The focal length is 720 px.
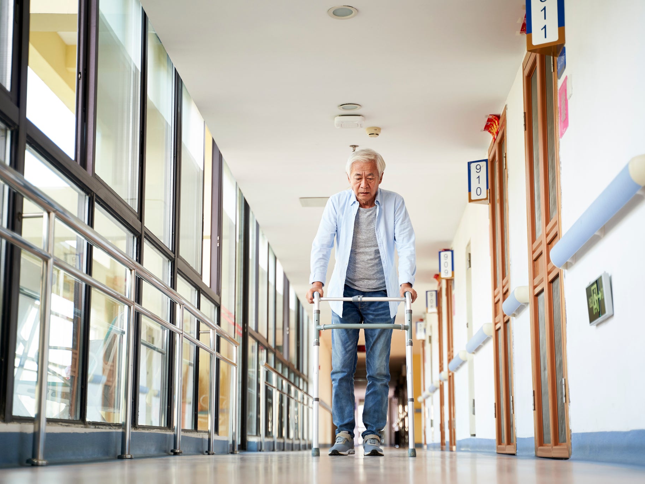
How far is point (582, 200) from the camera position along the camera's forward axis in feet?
10.1

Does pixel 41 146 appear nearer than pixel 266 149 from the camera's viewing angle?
Yes

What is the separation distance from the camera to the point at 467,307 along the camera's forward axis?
818cm

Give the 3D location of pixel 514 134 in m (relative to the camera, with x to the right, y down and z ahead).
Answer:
(1.31, -0.73, 4.94)

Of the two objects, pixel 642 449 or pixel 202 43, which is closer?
pixel 642 449

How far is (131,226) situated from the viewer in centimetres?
399

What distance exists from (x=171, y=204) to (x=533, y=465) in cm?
338

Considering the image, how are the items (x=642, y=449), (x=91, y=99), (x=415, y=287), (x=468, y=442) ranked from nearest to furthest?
(x=642, y=449) → (x=91, y=99) → (x=468, y=442) → (x=415, y=287)

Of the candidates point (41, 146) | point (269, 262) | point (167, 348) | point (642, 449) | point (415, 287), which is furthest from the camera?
point (415, 287)

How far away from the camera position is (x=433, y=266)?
11.3m

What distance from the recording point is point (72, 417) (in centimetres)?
273

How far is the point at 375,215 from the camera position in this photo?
340cm

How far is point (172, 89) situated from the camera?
16.1ft

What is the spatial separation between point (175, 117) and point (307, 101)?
0.99m

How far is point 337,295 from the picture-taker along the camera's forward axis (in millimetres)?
3308

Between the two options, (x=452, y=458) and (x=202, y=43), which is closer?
(x=452, y=458)

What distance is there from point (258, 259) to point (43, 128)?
630 cm

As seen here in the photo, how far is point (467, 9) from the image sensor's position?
13.4 feet

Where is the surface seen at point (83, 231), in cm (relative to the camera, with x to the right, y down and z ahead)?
(-78, -3, 235)

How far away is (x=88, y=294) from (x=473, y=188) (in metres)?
3.93

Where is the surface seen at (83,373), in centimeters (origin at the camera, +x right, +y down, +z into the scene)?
(-96, 53, 290)

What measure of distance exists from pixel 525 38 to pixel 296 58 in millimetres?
1432

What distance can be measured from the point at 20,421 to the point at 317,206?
6.10 metres
